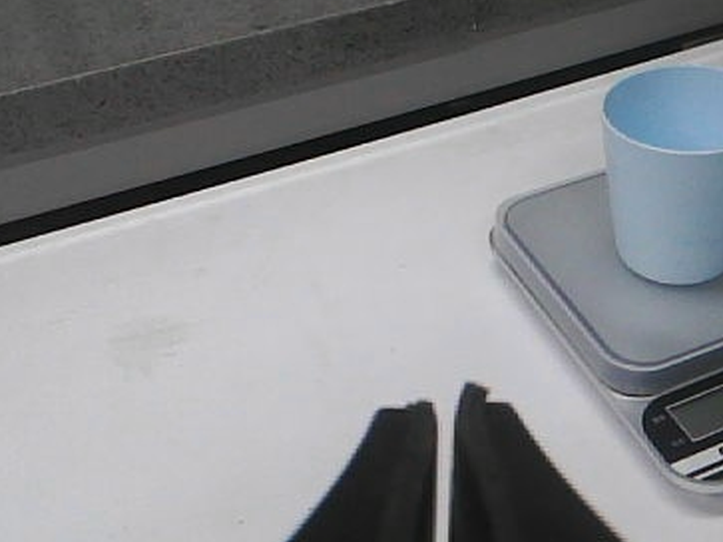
**Question:** At what distance from the camera does the surface at (648, 100) appear?
**Answer:** The range from the camera to the surface at (648, 100) is 17.5 inches.

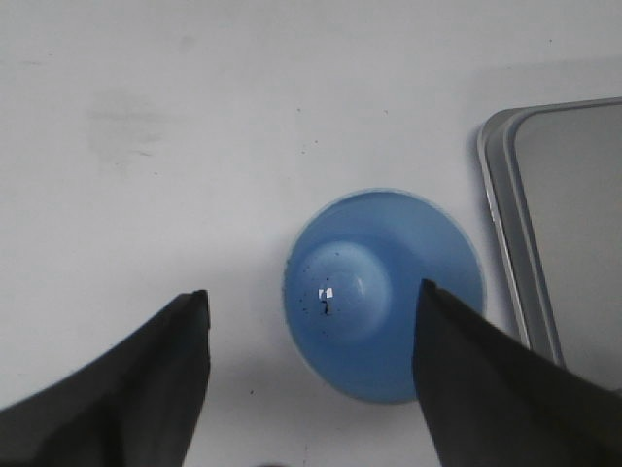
**Question:** At what distance from the camera does the surface at (345, 161) appear?
**Answer:** The range from the camera to the surface at (345, 161) is 10.5 inches.

